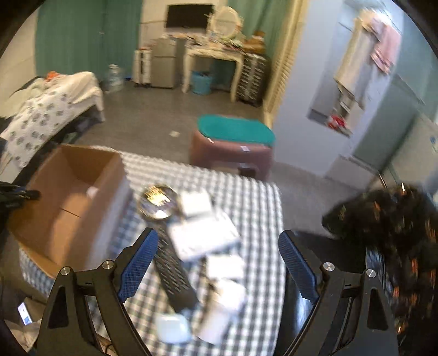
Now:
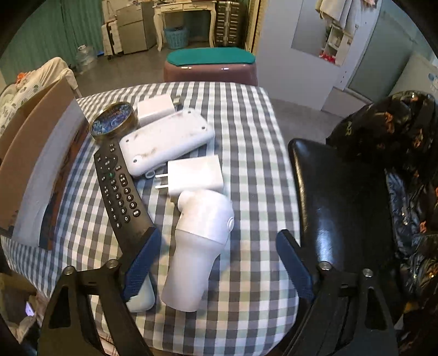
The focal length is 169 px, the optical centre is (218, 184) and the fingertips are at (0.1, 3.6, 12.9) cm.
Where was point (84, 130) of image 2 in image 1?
[129, 199]
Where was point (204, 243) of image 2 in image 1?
[226, 309]
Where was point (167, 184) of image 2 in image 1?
[205, 269]
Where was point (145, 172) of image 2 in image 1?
[191, 260]
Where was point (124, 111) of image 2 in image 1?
[169, 197]
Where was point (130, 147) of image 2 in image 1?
[181, 239]
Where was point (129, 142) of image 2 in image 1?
[179, 234]
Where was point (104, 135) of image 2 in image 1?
[154, 219]
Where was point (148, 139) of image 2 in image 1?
[194, 236]
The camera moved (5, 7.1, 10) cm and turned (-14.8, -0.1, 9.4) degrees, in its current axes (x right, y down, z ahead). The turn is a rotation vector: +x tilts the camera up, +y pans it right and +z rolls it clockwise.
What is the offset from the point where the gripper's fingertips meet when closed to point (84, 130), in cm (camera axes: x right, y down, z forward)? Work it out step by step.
Match in image 1: (129, 199)
Lens distortion: too large to triangulate
Estimated depth ≈ 20.6 cm
Right of the camera ≈ -22.5 cm
Down from the camera ≈ -9.0 cm
From the fingertips = (right, down, depth) - fingertips = (-22.5, -9.0, 20.6) - (0.1, 3.6, 12.9) = (-22.6, -12.6, 7.7) cm
Would the fingertips close on that exact spot? no
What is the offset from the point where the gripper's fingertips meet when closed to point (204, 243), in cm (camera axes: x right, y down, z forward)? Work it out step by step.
Match in image 1: (226, 309)
Lens distortion: too large to triangulate
Estimated depth ≈ 11.5 cm
Right of the camera ≈ -1.0 cm
Down from the camera ≈ 4.2 cm
From the fingertips = (right, down, depth) - fingertips = (-1.0, 4.2, 11.5) - (0.1, 3.6, 12.9) = (-1.1, 0.6, -1.4) cm
Would the fingertips close on that exact spot? yes
